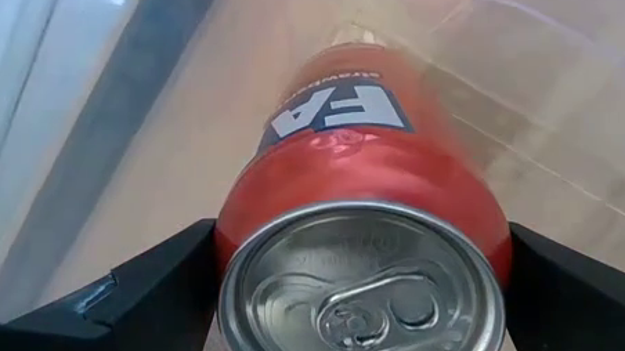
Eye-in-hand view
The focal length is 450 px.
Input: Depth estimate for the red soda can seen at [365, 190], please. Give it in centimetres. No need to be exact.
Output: About 8 cm.
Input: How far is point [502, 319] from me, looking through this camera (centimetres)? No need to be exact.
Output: Approximately 8 cm.
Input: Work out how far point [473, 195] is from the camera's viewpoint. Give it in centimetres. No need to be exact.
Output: Point [473, 195] sits about 9 cm away.
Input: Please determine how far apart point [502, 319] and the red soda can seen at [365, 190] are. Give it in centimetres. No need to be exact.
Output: About 4 cm.
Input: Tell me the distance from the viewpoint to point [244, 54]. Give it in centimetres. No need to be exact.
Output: I'd estimate 21 cm.
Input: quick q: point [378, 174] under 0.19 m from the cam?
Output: yep
